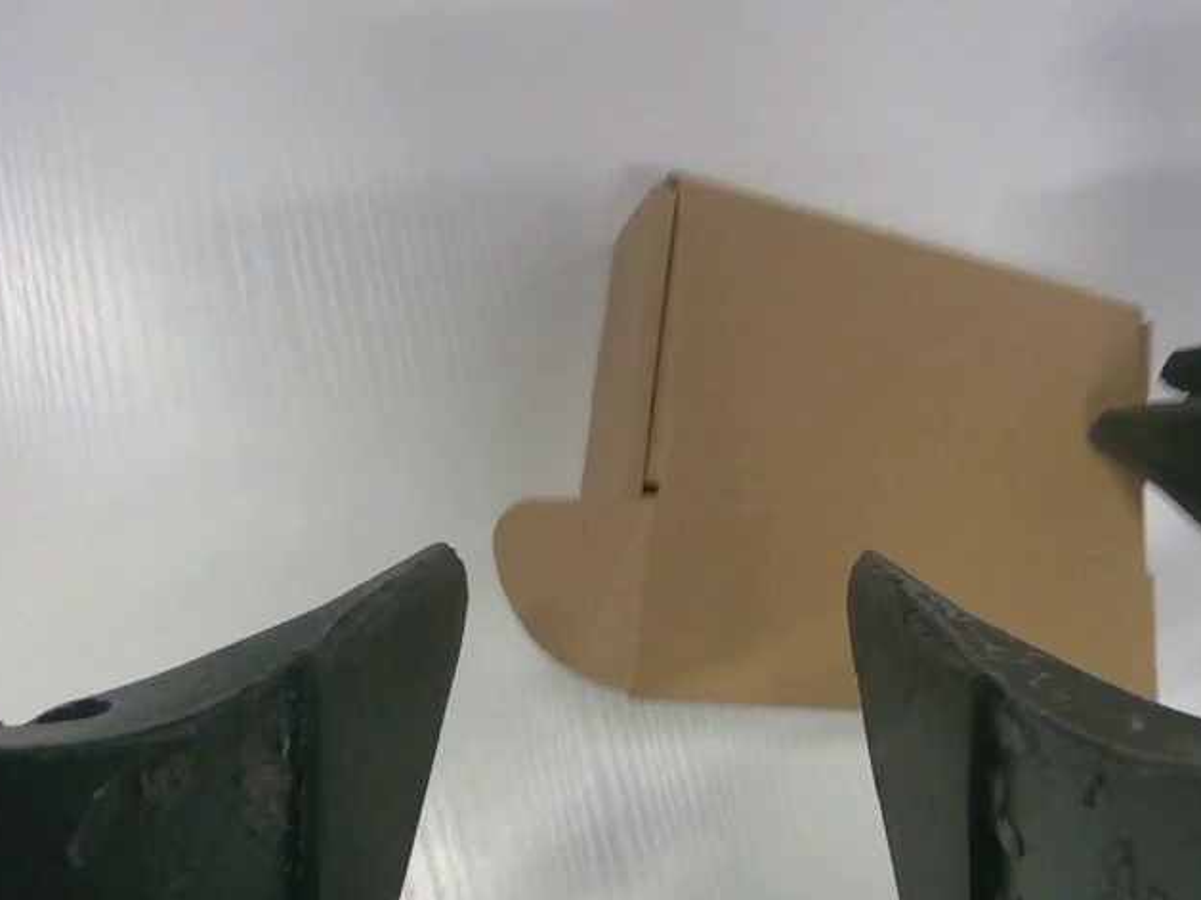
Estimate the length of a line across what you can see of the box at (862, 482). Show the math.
Physical span ≈ 13.9 cm
Opposite edges: (798, 703), (931, 247)
Span in pixels = sqrt((931 - 798)^2 + (703 - 247)^2) = 475 px
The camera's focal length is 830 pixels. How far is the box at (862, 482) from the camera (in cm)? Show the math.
Distance from the camera = focal length * physical span / span in pixels = 830 * 13.9 / 475 = 24.3 cm
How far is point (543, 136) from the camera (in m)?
0.27
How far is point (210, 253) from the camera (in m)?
0.23
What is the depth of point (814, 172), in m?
0.30
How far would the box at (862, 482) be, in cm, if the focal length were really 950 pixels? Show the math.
Distance from the camera = focal length * physical span / span in pixels = 950 * 13.9 / 475 = 27.8 cm
